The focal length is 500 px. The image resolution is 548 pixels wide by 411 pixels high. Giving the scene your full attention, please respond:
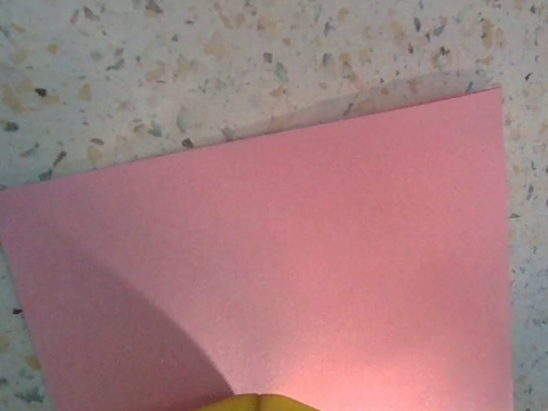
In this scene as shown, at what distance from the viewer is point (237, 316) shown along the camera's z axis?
0.286ft

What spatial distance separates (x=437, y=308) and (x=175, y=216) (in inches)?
2.51

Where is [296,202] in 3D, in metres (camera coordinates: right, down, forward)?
(0.004, 0.000, 0.091)

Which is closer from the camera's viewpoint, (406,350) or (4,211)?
(4,211)

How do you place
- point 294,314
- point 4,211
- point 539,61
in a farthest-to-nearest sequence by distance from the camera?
1. point 539,61
2. point 294,314
3. point 4,211

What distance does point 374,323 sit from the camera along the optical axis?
0.10 metres

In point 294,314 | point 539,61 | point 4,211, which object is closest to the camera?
point 4,211

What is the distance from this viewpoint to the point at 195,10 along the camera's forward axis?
79 millimetres

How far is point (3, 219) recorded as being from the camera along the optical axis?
0.07m

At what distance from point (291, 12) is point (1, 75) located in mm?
47

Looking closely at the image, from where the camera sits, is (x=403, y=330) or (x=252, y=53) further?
(x=403, y=330)

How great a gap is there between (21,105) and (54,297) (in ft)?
0.09

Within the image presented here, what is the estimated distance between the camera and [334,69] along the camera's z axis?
9.2 centimetres

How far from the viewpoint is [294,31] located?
0.09 meters

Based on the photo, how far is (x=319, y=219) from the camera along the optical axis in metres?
0.09

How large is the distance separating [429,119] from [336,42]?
0.03m

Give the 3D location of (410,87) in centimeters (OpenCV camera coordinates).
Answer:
(2.6, -2.3, 10.1)

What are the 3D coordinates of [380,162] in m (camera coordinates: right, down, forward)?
(0.020, -0.008, 0.099)

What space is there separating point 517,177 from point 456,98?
0.03 meters

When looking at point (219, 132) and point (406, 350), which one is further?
point (406, 350)

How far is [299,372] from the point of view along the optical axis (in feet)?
0.31

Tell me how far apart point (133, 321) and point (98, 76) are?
3.8 centimetres

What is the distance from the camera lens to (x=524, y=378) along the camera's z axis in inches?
5.08
